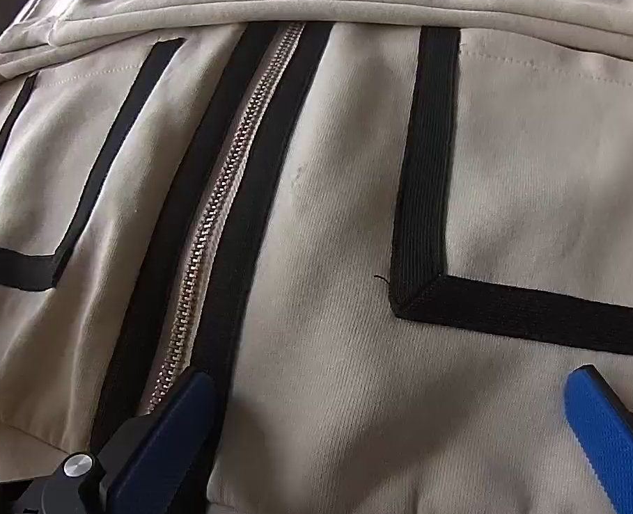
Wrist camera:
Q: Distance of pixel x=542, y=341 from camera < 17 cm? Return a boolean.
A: true
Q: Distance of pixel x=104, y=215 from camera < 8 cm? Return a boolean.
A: false
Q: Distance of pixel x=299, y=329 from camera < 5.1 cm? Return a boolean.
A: false
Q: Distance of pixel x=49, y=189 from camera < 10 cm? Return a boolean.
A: false
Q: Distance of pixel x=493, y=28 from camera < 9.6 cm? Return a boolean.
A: false
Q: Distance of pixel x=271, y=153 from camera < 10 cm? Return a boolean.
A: false
